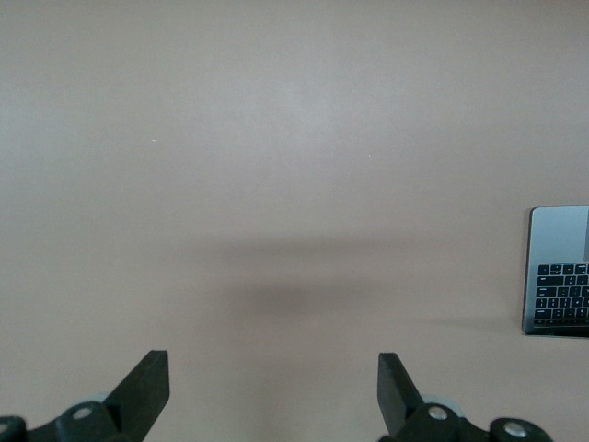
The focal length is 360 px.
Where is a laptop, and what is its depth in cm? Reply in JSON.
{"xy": [557, 273], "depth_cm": 55.8}
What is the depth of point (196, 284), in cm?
57.5
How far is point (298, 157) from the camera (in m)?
0.541
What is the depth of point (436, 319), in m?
0.578
